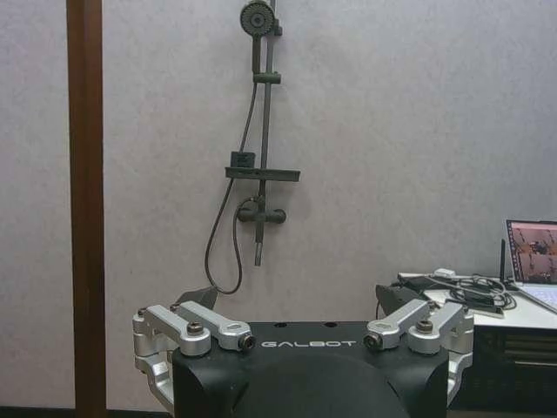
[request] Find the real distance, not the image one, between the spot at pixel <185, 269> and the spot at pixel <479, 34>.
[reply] 150 centimeters
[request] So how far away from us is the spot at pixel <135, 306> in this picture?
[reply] 137 centimeters
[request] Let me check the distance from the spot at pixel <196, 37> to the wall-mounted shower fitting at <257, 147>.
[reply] 49 centimeters
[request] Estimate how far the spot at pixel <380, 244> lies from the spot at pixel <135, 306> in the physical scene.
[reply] 103 centimeters
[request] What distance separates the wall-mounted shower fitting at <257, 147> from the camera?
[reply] 137 centimeters
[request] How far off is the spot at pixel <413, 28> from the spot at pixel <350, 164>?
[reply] 58 centimeters
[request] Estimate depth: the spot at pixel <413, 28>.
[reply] 133 centimeters
